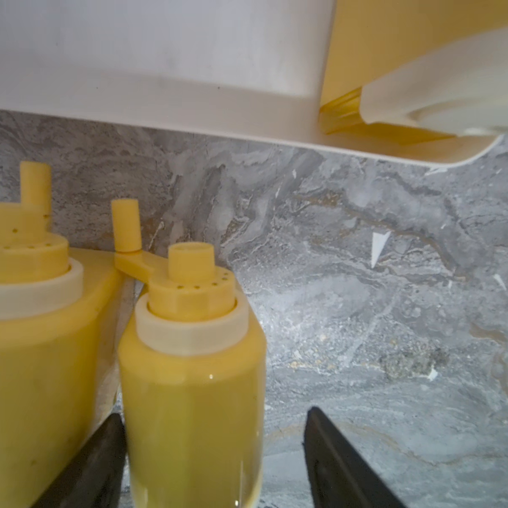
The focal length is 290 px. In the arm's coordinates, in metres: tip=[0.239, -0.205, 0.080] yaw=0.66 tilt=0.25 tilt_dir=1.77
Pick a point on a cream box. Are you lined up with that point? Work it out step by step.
Cream box: at (80, 56)
Spot straight below the gripper: (216, 421)
Offset right in the picture ~ -0.050 m
Offset up in the picture ~ 0.121 m
Picture right, in the arm's axes = (cos(yaw), sin(yaw)) = (cos(0.66), sin(0.66)) = (0.790, 0.613)
Picture up, in the arm's axes = (-sin(yaw), cos(yaw)) = (-0.613, 0.790)
Move = offset right * picture right + offset up * picture up = -0.050 * (0.790, 0.613) + 0.121 * (-0.613, 0.790) = (-0.114, 0.065) m
Goal = tip + move = (0.239, -0.205) + (-0.114, 0.065) = (0.125, -0.140) m
Length of the move = sqrt((-0.114)**2 + 0.065**2) = 0.131 m
Lined up (within 0.02 m)? 0.131 >= 0.02, so no
